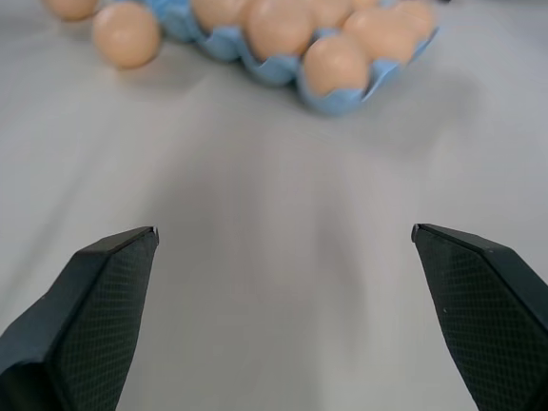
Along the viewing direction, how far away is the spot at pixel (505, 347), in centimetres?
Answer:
Maybe 6.6 centimetres.
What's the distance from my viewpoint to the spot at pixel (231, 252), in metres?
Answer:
Looks like 0.169 metres.
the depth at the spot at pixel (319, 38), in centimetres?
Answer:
I'd estimate 24.1 centimetres.
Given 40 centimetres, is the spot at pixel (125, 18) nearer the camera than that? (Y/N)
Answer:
Y.
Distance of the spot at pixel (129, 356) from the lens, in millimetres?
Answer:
Maybe 80 millimetres.
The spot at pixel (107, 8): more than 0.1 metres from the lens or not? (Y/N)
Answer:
Y.
